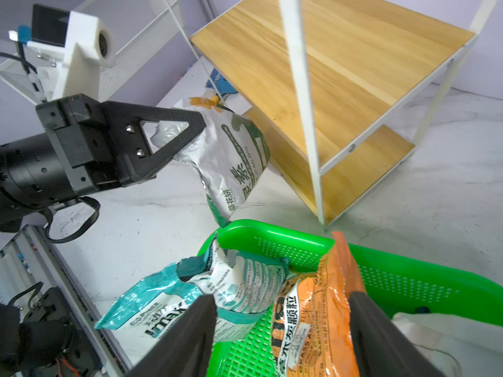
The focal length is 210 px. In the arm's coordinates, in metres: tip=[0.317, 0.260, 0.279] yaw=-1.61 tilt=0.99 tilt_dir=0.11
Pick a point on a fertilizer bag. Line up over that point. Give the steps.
Fertilizer bag: at (231, 156)
Where the gripper would land: (310, 308)
Error right in the image ≈ -0.070 m
Error up in the image ≈ 0.136 m
Image right, in the arm's axes = (cos(yaw), sin(yaw)) = (cos(-1.61), sin(-1.61)) = (-0.039, -0.999)
Image up, in the arm's axes = (-sin(yaw), cos(yaw)) = (0.999, -0.039)
Move = error right * image right + error up * image up = -0.070 * (-0.039, -0.999) + 0.136 * (0.999, -0.039) = (0.139, 0.065) m
New position = tip + move = (0.317, 0.260) + (0.139, 0.065) = (0.456, 0.325) m
Distance to move = sqrt(0.139^2 + 0.065^2) = 0.153 m
Lined up to begin with (within 0.02 m)? 0.153 >= 0.02, so no
